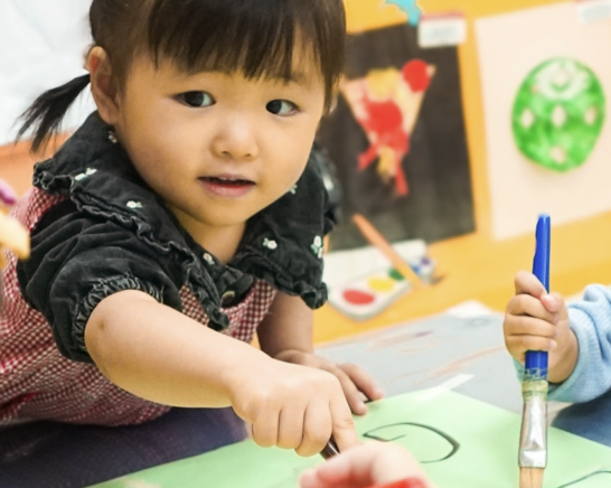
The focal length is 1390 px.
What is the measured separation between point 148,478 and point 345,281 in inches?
23.5

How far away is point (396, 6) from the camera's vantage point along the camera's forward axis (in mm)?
1321

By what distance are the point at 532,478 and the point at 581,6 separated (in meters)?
0.86

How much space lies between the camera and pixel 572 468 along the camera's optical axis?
0.73 metres

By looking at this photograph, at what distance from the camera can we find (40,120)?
3.19 ft

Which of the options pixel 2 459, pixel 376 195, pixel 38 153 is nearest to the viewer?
pixel 2 459

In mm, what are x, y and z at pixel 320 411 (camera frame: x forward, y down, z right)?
(619, 75, 7)

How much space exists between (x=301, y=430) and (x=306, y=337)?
1.02 feet

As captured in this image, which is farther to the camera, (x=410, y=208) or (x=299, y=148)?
(x=410, y=208)

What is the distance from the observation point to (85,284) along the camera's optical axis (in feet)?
2.37

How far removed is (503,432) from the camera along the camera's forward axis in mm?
787

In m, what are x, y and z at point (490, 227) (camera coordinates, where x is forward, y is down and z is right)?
(1.42, -0.02, 0.19)

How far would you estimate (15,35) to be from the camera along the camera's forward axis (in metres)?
1.16

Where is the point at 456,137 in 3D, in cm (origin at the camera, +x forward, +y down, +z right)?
(138, -11, 15)

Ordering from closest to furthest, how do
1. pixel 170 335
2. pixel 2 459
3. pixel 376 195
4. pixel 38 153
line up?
pixel 170 335, pixel 2 459, pixel 38 153, pixel 376 195

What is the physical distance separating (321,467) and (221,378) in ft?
0.71

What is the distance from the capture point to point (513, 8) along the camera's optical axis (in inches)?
55.3

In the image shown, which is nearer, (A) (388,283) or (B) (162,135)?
(B) (162,135)

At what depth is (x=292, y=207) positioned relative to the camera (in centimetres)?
90

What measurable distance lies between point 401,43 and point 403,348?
1.47ft

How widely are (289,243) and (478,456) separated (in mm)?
202

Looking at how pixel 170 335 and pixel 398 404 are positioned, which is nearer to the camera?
pixel 170 335

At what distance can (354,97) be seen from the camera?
1310mm
